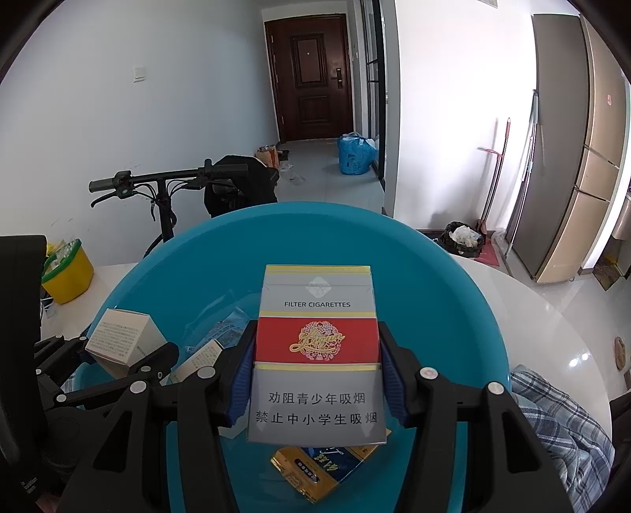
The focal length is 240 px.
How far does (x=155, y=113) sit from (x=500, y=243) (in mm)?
2333

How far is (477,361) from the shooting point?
0.395 ft

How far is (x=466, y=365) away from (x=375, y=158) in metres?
2.58

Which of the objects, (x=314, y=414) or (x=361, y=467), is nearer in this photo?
(x=314, y=414)

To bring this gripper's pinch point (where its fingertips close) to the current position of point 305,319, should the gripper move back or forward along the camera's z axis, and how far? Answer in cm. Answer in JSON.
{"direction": "back", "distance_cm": 2.3}

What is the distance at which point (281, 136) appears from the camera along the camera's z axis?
11.943 ft

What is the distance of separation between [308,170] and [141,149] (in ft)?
6.46

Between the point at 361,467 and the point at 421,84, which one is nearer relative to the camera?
the point at 361,467

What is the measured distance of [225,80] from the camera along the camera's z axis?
5.259 feet

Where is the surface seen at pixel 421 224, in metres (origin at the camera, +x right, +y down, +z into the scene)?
(0.714, -0.260, 1.493)

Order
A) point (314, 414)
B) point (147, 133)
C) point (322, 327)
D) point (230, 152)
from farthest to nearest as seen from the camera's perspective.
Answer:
point (230, 152) > point (147, 133) > point (322, 327) > point (314, 414)

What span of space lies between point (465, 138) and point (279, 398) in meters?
1.51

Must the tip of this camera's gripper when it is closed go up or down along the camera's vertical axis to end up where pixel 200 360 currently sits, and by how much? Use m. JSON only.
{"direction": "down", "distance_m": 0.043}

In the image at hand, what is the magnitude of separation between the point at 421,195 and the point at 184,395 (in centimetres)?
153.7

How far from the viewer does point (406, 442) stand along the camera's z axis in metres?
0.14

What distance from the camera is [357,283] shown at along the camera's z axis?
0.388 ft

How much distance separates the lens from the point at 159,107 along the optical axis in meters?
0.91

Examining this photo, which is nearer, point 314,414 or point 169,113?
point 314,414

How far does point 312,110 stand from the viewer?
3306 millimetres

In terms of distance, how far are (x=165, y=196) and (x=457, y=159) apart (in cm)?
144.2

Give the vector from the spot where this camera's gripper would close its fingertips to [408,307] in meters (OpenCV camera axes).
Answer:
(0.079, 0.001, 0.065)

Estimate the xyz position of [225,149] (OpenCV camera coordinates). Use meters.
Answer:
(-0.761, -0.978, 1.814)

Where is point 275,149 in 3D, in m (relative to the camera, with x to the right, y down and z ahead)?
(-0.451, -1.323, 2.576)

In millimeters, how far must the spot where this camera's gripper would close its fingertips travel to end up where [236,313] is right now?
149

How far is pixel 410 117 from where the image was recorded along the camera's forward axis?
103.2 centimetres

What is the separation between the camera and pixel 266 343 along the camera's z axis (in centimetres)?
10.0

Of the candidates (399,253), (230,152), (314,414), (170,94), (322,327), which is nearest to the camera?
(314,414)
